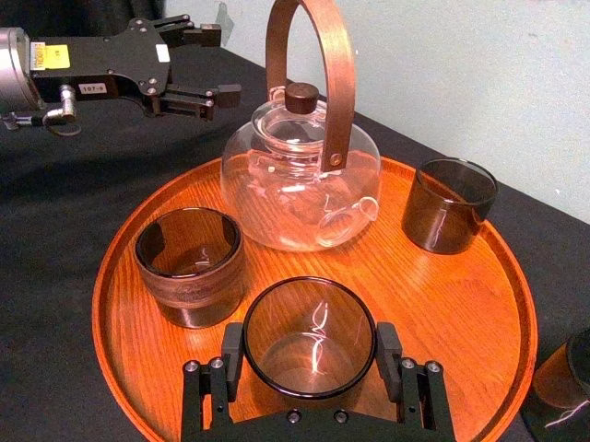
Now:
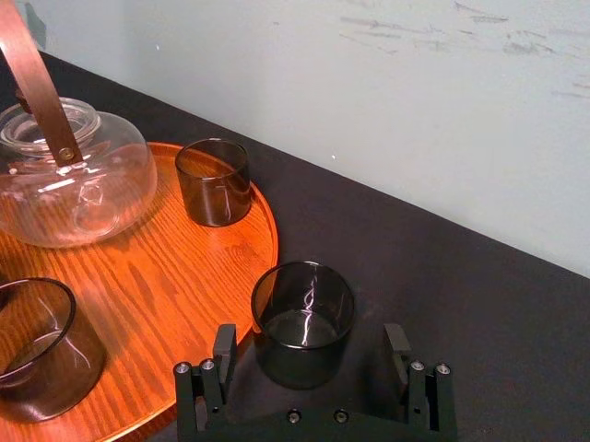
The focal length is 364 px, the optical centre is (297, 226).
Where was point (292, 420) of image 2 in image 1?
on the gripper
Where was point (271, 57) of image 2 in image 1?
[510, 72]
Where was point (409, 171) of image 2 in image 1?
out of view
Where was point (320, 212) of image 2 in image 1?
[553, 255]
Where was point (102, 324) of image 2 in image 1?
hidden
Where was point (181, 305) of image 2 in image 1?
[423, 340]
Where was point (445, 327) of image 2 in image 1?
out of view
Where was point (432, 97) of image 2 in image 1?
out of view
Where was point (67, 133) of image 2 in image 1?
[346, 139]
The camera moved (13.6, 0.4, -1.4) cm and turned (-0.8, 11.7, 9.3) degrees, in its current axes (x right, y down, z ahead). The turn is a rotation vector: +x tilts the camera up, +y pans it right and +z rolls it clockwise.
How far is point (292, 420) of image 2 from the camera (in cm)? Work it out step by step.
Same point in image 1: it moves with the camera, so can't triangulate
Depth: about 12.5 cm
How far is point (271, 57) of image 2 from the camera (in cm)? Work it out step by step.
Same point in image 1: (510, 72)
Lens distortion: small
Without the rotation = (510, 72) rotated by (0.8, -11.7, -9.3) degrees = (396, 55)
Shift in x = 396 - 271 = 125 px
Pixels from centre = 396 - 297 = 99 px
Depth = (focal length * move right - pixels from centre * move ahead) / shift = (364 * 13.6 - 99 * (-1.4)) / 125 = (4950.4 - (-138.6)) / 125 = 5089 / 125 = 40.7 cm
